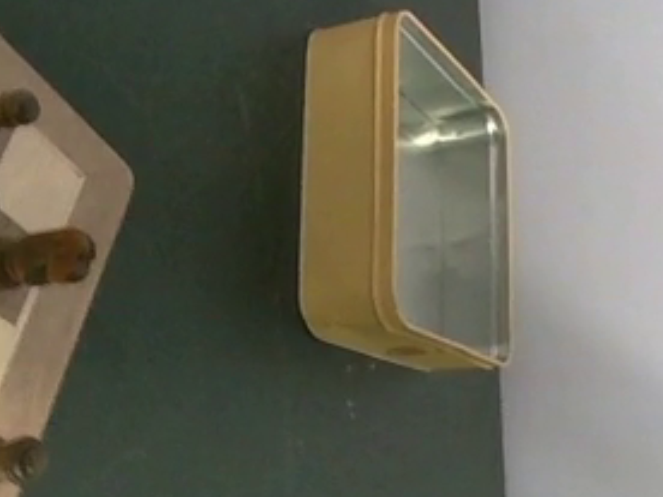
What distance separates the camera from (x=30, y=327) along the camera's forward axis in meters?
0.314

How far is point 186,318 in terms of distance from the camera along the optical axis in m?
0.424

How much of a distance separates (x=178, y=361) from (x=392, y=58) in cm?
20.8

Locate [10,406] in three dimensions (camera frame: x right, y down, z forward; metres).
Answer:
(-0.101, 0.050, 0.304)

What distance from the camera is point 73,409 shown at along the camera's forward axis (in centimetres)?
35.9

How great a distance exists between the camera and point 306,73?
54.2 centimetres

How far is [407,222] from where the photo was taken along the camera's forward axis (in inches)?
25.42

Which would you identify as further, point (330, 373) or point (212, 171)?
point (330, 373)

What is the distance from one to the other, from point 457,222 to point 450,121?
71 mm

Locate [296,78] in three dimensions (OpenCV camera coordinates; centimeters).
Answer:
(-1.9, -9.4, 53.6)

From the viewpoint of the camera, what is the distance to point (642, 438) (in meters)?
0.752

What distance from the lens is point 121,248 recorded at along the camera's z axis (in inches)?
15.45

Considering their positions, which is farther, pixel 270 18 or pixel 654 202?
pixel 654 202

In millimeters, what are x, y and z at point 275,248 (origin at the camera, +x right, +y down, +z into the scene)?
(-29, 1, 495)

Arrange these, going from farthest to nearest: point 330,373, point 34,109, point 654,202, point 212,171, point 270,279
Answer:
point 654,202
point 330,373
point 270,279
point 212,171
point 34,109

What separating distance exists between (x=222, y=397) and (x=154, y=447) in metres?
0.053

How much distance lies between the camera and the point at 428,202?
0.674 m

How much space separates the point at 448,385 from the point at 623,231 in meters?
0.228

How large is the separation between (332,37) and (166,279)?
0.195 metres

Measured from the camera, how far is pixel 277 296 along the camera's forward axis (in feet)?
1.614

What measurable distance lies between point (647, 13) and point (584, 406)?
34.5 centimetres

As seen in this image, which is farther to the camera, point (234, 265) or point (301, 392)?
point (301, 392)

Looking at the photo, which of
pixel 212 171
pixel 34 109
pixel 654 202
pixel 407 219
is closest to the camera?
pixel 34 109
